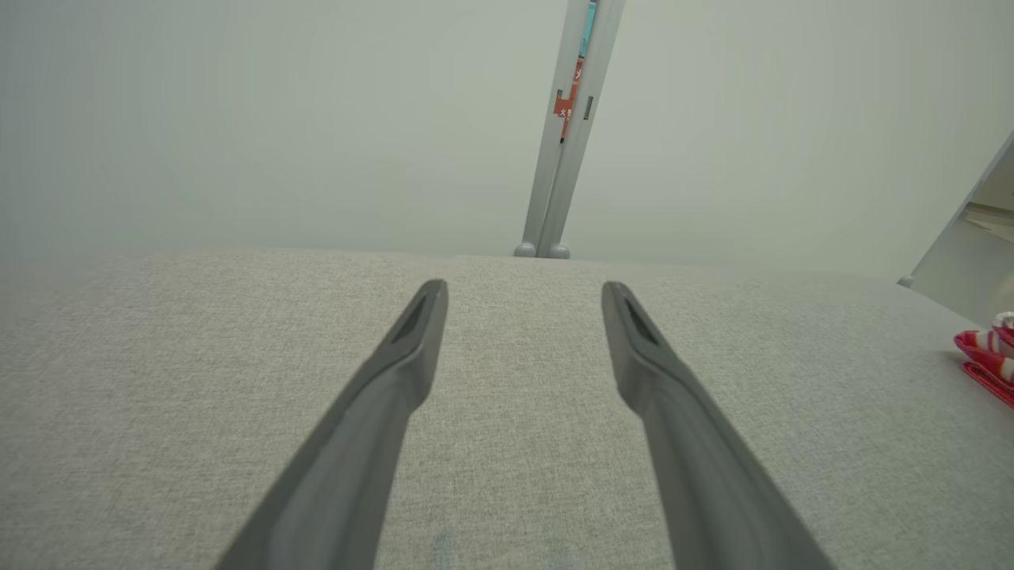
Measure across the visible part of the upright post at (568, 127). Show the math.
Actual size ≈ 7.7 cm
Edges: (544, 122), (590, 132)
Apparent size = √((590 - 544)² + (132 - 122)²) = 47 px
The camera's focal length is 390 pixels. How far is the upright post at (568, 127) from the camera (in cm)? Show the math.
Distance = focal length · actual size / apparent size = 390 · 7.7 / 47 = 63.9 cm
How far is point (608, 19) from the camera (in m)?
0.547
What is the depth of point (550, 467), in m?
0.193
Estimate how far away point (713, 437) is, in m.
0.063
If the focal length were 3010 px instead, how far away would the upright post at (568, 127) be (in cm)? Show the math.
Distance = focal length · actual size / apparent size = 3010 · 7.7 / 47 = 493.1 cm
